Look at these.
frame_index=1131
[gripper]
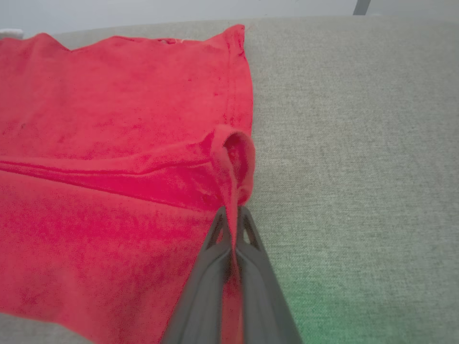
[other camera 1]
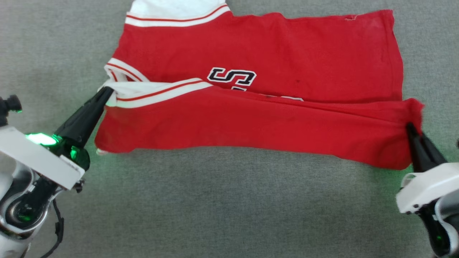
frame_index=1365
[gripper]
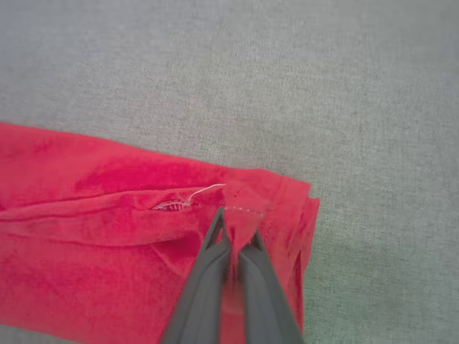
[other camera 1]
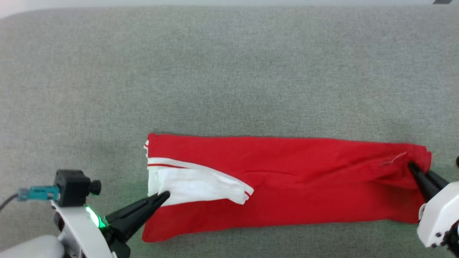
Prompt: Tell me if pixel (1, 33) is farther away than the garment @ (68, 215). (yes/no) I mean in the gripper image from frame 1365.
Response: Yes

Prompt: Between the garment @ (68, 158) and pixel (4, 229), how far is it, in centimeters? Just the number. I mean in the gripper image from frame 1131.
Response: 5.0

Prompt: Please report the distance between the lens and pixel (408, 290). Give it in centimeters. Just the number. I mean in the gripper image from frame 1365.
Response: 14.1

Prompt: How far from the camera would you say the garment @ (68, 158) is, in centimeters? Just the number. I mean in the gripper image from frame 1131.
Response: 14.3

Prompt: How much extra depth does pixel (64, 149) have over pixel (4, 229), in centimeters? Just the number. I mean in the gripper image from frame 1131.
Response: 2.2

